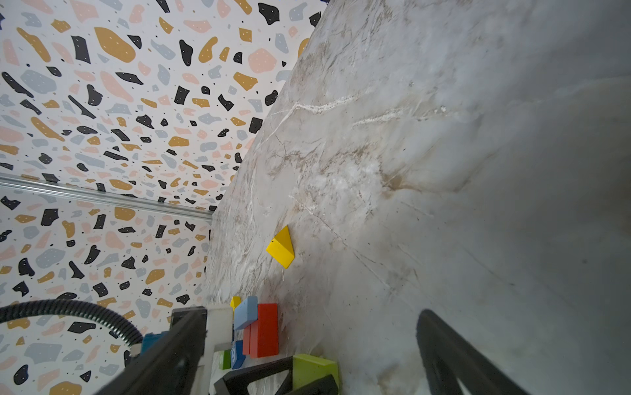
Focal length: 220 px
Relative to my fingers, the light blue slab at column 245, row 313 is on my left.
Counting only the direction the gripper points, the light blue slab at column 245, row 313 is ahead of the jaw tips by 14.2 centimetres.
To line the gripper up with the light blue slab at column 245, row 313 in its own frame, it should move 8.8 centimetres to the left and 18.3 centimetres down.
